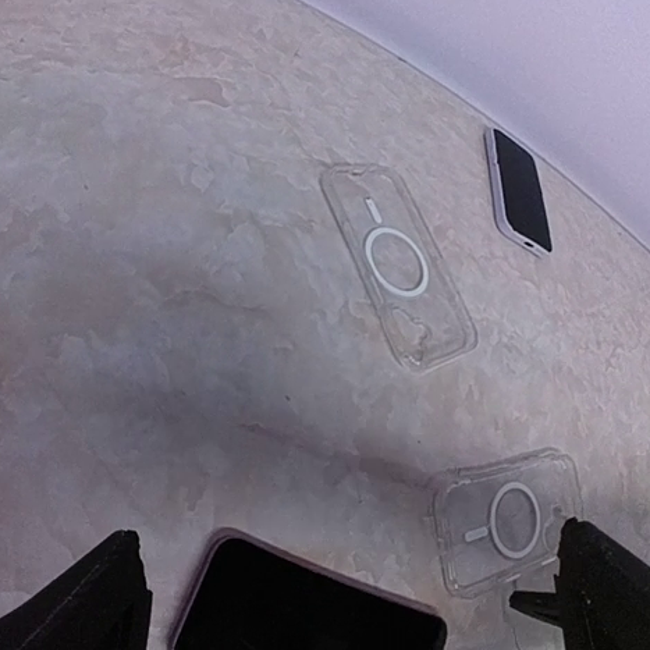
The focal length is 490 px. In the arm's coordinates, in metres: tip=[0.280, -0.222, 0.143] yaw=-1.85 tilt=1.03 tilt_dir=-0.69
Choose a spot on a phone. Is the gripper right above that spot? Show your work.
Phone: at (518, 203)
Where the gripper would land: (182, 544)
Offset right in the picture ≈ 0.286 m
Offset up in the picture ≈ 0.298 m
Picture right, in the arm's axes = (cos(yaw), sin(yaw)) = (cos(-1.85), sin(-1.85)) = (-0.276, -0.961)
Picture up, in the arm's axes = (-sin(yaw), cos(yaw)) = (0.961, -0.276)
Move = offset right × picture right + offset up × picture up = 0.286 × (-0.276, -0.961) + 0.298 × (0.961, -0.276) = (0.207, -0.357) m
Goal = tip + move = (0.280, -0.222) + (0.207, -0.357) = (0.487, -0.579) m
Length of the move = √(0.207² + (-0.357)²) = 0.413 m
Lined up (within 0.02 m)? 0.413 ≥ 0.02, so no
